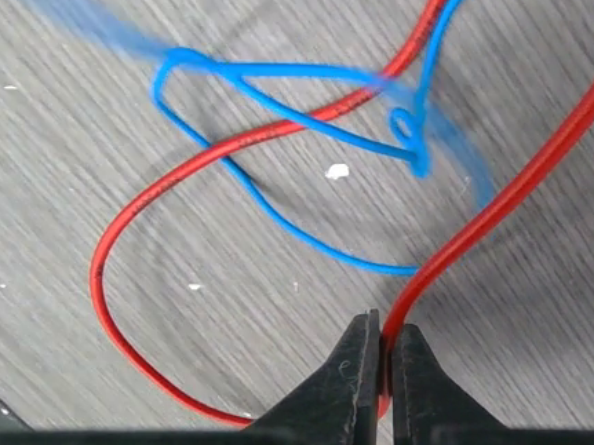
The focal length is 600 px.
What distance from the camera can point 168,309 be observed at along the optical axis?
0.189 meters

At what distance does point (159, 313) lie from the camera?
0.191 m

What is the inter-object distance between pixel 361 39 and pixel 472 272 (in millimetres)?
58

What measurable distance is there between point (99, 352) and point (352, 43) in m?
0.143

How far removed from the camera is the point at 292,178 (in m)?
0.148

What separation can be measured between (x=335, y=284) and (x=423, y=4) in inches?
2.88

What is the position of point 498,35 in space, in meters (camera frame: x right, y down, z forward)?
(0.039, -0.036, 0.113)

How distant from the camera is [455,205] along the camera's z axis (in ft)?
0.435

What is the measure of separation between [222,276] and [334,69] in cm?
7.0

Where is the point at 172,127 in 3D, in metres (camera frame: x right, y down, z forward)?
(-0.030, -0.023, 0.156)

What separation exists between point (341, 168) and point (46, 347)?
5.57 inches

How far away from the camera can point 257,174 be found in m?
0.152

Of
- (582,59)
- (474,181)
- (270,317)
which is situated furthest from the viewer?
(270,317)

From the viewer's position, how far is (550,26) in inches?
4.25

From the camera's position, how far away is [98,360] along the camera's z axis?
21.6 centimetres

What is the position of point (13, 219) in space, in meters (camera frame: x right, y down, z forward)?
(-0.085, 0.000, 0.199)

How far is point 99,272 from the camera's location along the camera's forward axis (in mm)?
186

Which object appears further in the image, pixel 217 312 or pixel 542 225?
pixel 217 312

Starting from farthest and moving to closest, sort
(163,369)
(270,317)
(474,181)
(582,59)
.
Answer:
1. (163,369)
2. (270,317)
3. (474,181)
4. (582,59)

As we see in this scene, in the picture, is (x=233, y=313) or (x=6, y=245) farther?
(x=6, y=245)

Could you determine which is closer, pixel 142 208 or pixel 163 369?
pixel 142 208

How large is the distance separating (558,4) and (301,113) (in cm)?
5.8

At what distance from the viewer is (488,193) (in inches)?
5.03
